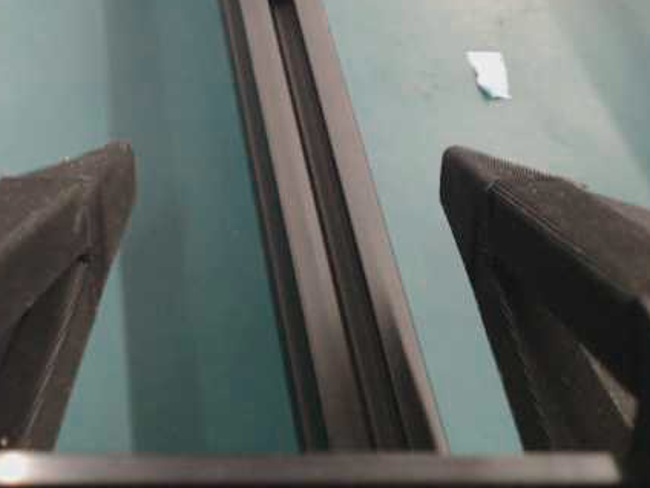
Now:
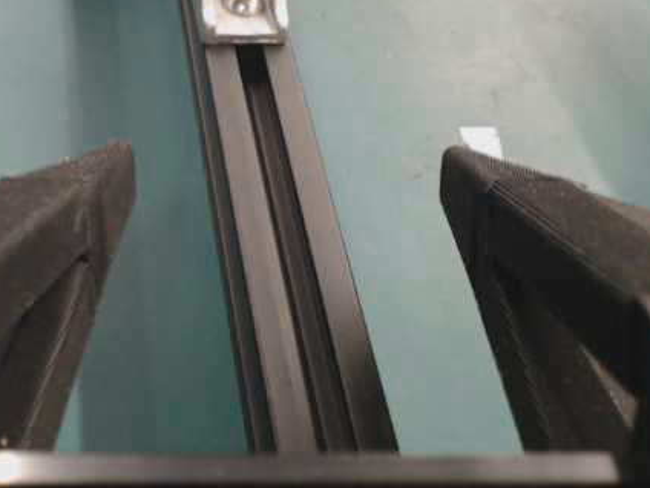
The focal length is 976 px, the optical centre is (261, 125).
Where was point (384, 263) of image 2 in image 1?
[396, 172]
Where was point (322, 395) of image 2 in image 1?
[342, 267]
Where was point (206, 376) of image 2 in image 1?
[235, 266]
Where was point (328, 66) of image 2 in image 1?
out of view
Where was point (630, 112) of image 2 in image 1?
[629, 41]
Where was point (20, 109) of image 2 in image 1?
[61, 32]
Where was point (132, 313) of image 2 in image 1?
[168, 211]
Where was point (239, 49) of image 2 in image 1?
out of view
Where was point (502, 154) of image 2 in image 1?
[507, 77]
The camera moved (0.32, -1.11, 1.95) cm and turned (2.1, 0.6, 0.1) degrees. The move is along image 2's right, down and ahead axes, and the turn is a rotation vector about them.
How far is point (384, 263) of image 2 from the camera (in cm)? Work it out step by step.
Same point in image 1: (396, 172)
Lens distortion: small
Without the rotation = (396, 172) rotated by (-2.1, -0.6, -0.1) degrees = (386, 208)
Disparity in y = 208 - 263 = -55 px
Pixels from centre = 208 - 125 = 83 px
Depth = (focal length * move down - pixels from centre * move ahead) / disparity = (976 * (-1.11) - 83 * 1.95) / (-55) = (-1083.36 - 161.85) / (-55) = -1245.21 / (-55) = 22.6 cm
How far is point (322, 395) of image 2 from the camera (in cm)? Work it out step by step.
Same point in image 1: (342, 267)
Lens distortion: small
Without the rotation = (342, 267) rotated by (-2.1, -0.6, -0.1) degrees = (332, 303)
Disparity in y = 303 - 395 = -92 px
Pixels from centre = 303 - 125 = 178 px
Depth = (focal length * move down - pixels from centre * move ahead) / disparity = (976 * (-1.11) - 178 * 1.95) / (-92) = (-1083.36 - 347.1) / (-92) = -1430.46 / (-92) = 15.5 cm
